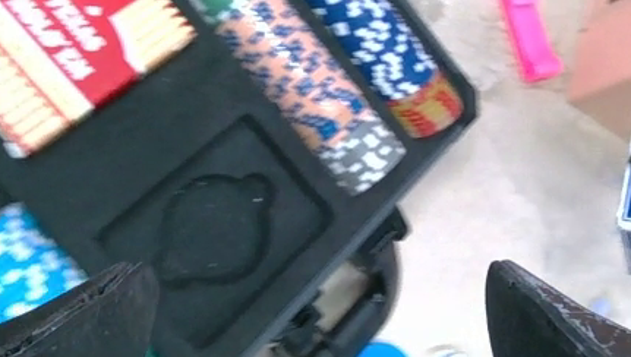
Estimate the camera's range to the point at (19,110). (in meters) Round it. 0.25 meters
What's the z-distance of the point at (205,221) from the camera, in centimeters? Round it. 30 centimeters
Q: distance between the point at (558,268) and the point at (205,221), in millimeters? 262 millimeters
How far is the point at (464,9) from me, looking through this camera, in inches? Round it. 17 inches
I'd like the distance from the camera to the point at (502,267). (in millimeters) 140 millimeters
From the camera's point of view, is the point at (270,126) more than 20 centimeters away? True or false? True
